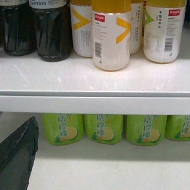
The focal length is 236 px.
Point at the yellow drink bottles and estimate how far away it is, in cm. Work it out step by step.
Pixel: (110, 11)
Edge pixels: (92, 10), (130, 10)
Span in the image = 130 - 92 = 38 px
Real span ≈ 5.9 cm
Depth = focal length × real span / span in the image = 236 × 5.9 / 38 = 36.6 cm
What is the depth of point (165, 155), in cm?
56.7
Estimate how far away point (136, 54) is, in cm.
45.8
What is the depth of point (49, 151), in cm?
57.8
